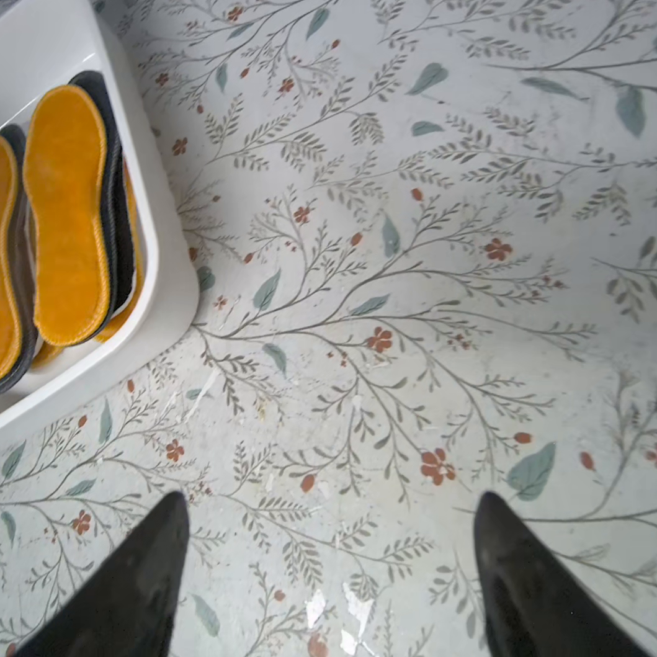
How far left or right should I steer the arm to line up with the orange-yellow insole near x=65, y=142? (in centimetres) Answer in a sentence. Measured sideways from the fingers, the position of the orange-yellow insole near x=65, y=142 is 23cm left.
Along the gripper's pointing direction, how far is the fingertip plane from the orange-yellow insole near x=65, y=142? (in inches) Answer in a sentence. Measured along the approach axis, the fingertips are short of the orange-yellow insole near x=65, y=142 by 12in.
